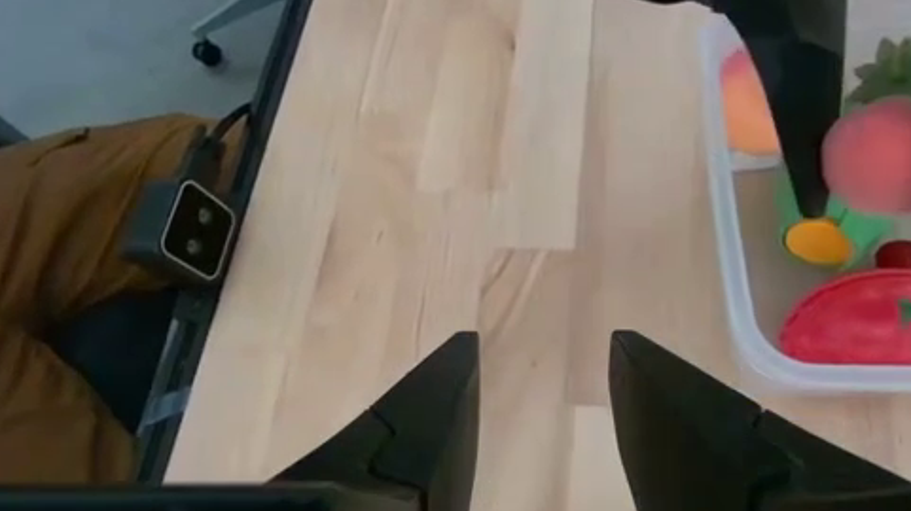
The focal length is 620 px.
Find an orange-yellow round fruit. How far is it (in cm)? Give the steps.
Position in the image: (747, 105)
Edge pixels: (735, 52), (756, 154)
Apparent size = sqrt((756 - 735)^2 + (154 - 52)^2) = 104 px
Actual size: about 4.5 cm
Depth = focal length * actual size / apparent size = 620 * 4.5 / 104 = 26.8 cm
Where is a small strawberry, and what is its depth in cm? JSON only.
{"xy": [910, 72], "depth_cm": 25.9}
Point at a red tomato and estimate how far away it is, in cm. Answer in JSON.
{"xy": [902, 254], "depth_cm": 25.9}
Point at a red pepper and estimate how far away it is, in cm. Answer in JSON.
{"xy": [885, 315], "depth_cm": 22.8}
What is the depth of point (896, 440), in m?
0.254
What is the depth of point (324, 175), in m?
0.359
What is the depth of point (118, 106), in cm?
152.1
